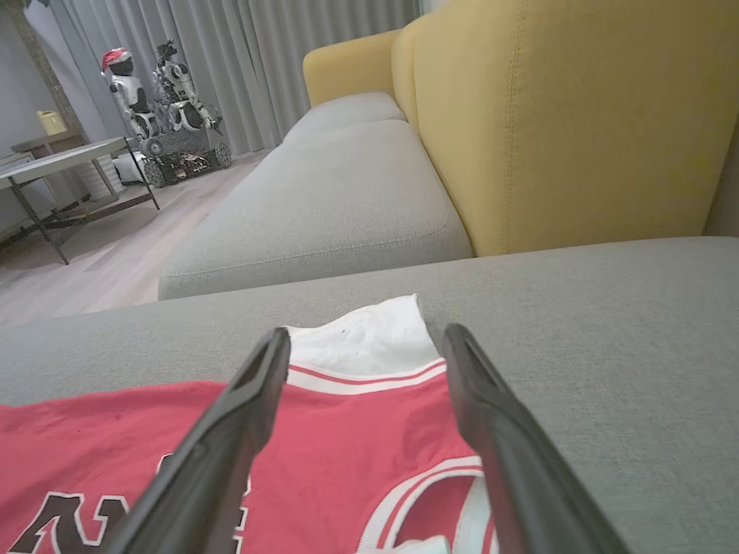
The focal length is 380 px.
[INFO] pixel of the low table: (x=45, y=165)
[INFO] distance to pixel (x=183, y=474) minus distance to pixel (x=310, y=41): -128.4 inches
